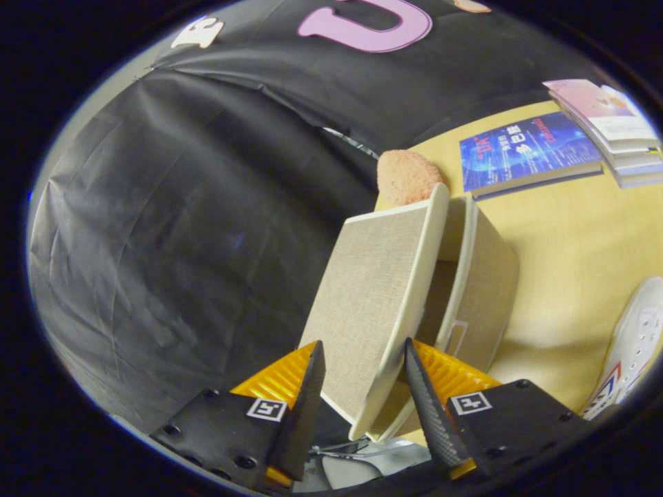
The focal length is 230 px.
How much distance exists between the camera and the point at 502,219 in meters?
0.286

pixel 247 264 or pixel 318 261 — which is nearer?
pixel 247 264

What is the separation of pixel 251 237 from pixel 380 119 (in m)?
0.596

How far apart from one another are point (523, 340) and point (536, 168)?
0.946ft

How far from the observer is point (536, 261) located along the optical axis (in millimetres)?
212

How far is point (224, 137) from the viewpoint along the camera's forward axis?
596 mm

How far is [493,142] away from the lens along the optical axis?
0.300 meters

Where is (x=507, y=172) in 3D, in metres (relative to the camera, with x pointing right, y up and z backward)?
(0.270, 0.145, -0.260)

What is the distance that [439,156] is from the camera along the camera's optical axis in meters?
0.496

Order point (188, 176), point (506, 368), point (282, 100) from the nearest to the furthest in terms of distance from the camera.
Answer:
point (506, 368)
point (188, 176)
point (282, 100)

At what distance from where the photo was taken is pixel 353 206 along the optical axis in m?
0.770

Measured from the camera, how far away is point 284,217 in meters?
0.679

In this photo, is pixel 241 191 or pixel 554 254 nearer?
pixel 554 254

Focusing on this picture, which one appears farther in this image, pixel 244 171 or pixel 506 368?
pixel 244 171

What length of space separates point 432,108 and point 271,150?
529 mm

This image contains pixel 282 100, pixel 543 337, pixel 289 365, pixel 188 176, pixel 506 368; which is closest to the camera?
pixel 289 365

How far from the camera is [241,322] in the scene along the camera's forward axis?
1.934 feet

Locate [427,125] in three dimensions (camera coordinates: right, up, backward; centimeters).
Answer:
(28.8, 46.5, -58.2)

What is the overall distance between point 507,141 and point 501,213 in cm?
16.6

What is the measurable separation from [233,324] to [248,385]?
22.79 inches

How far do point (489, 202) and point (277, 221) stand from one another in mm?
559

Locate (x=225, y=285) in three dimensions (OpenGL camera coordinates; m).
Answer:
(-0.304, -0.114, -0.586)

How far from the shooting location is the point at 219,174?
595mm
